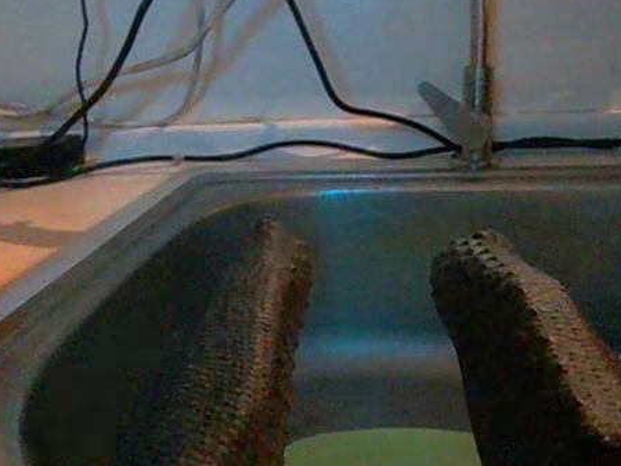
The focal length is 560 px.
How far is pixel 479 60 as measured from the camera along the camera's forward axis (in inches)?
18.40

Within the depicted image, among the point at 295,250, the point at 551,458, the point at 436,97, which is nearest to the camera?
the point at 551,458

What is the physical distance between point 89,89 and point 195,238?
22.6cm

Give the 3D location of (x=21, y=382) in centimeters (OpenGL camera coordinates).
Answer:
(-11.2, -5.8, -22.6)

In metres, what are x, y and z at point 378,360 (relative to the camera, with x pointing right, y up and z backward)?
(0.060, -0.111, -0.497)

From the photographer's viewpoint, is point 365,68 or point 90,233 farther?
point 365,68

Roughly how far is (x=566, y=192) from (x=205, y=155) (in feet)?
1.10

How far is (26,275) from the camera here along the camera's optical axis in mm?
317

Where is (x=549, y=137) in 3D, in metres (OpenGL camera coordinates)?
(0.227, 0.091, -0.517)

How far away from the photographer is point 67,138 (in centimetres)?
56.6

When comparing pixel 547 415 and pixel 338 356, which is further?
pixel 338 356

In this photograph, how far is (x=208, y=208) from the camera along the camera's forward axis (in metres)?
0.45

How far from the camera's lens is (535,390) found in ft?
0.22

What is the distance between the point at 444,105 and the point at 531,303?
0.42 meters

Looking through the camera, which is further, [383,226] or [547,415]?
[383,226]

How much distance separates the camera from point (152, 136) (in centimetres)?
57.0

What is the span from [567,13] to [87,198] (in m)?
0.44

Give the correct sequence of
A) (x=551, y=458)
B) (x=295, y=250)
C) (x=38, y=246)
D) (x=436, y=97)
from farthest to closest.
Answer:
(x=436, y=97), (x=38, y=246), (x=295, y=250), (x=551, y=458)

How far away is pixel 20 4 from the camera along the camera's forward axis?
20.71 inches

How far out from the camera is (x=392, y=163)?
0.51 metres

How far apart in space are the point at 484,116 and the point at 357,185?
0.12 metres

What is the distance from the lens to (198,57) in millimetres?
524
